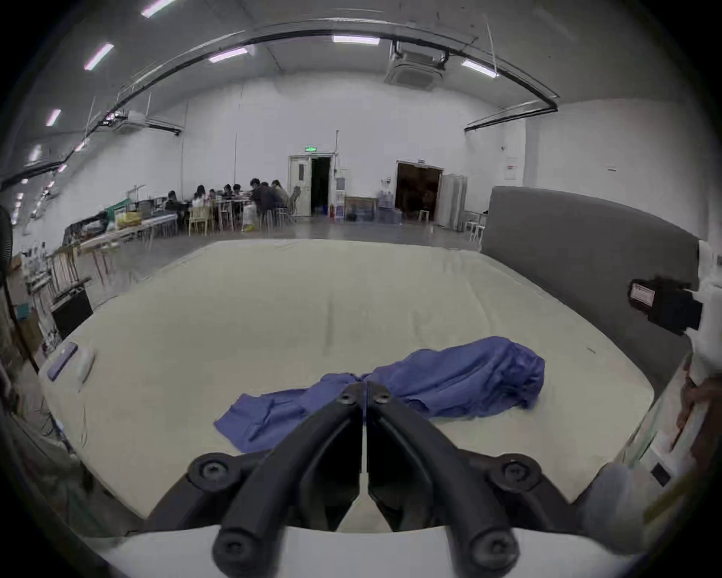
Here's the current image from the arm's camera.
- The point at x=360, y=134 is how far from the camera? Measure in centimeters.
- 570.9 centimeters.
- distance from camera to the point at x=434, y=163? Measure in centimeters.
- 625.8 centimeters.
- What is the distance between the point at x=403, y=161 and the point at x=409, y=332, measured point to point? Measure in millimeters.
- 7284 millimeters.
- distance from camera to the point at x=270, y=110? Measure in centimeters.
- 495.5 centimeters.
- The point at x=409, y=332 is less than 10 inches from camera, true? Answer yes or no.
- No.
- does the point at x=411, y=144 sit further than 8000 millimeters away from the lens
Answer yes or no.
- No.
